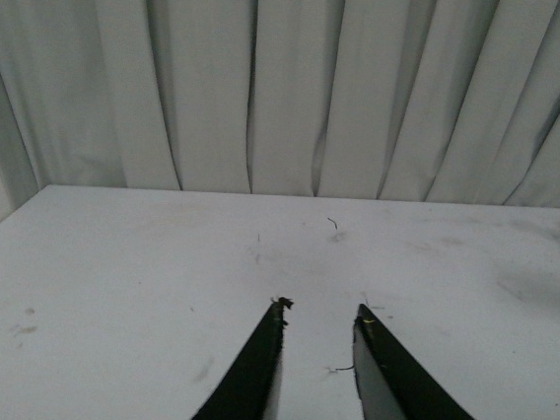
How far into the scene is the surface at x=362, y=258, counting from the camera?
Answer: 55.2 cm.
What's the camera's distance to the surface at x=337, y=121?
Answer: 60.6 cm.
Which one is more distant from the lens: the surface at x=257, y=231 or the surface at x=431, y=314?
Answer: The surface at x=257, y=231.
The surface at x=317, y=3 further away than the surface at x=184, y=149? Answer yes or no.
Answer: No.
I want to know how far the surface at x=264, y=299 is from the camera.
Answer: 47.4 cm.
